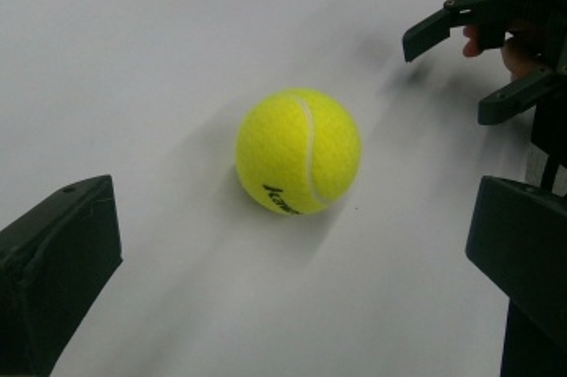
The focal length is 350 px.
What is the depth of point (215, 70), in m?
0.252
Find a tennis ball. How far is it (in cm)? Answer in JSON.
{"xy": [299, 137], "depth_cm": 16.0}
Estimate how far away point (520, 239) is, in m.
0.078
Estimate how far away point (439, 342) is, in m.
0.197
